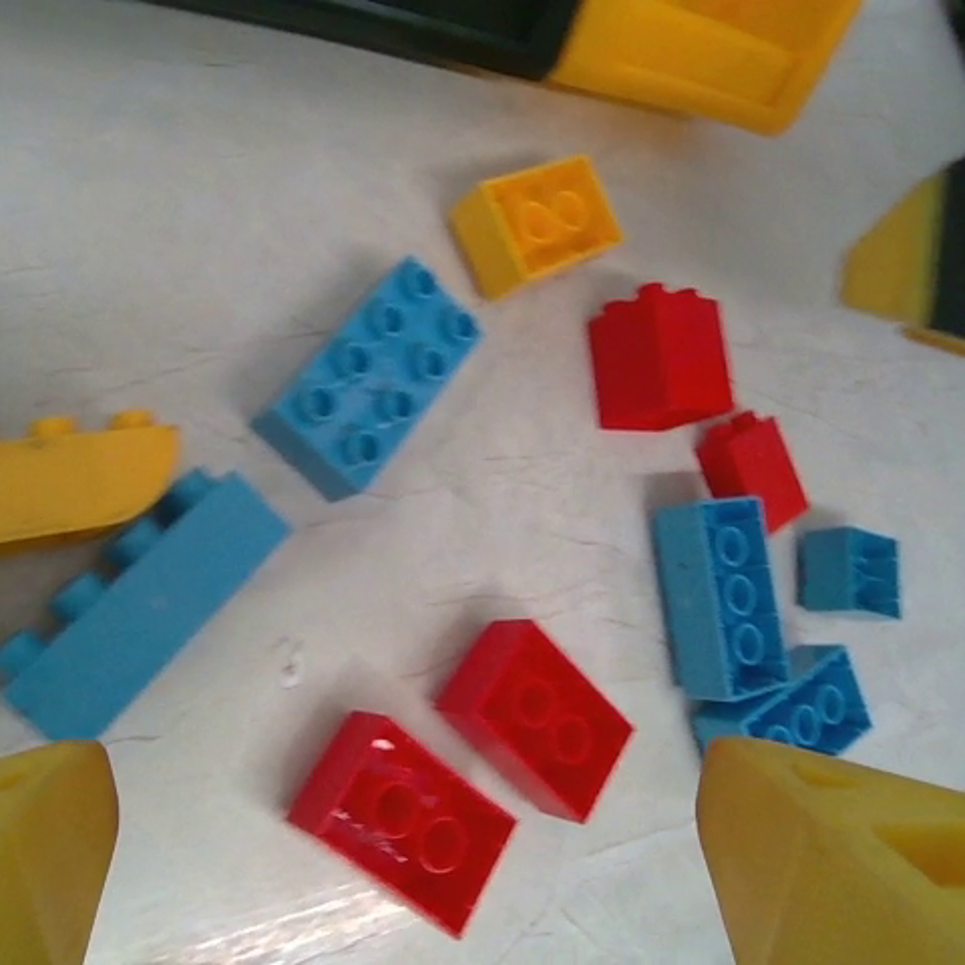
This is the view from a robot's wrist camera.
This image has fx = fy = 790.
Q: To make the long blue brick at (139, 606)'s bounding box enclose the blue eight-stud brick at (372, 374) as well, do you extend it on the right or left side?
A: Right.
Q: To drag the blue eight-stud brick at (372, 374) away from the long blue brick at (139, 606), should I pull it rightward in the picture?
A: Yes.
Q: Treated as a south-up map, would the long blue brick at (139, 606) lie to the south of the blue eight-stud brick at (372, 374)?
A: No.
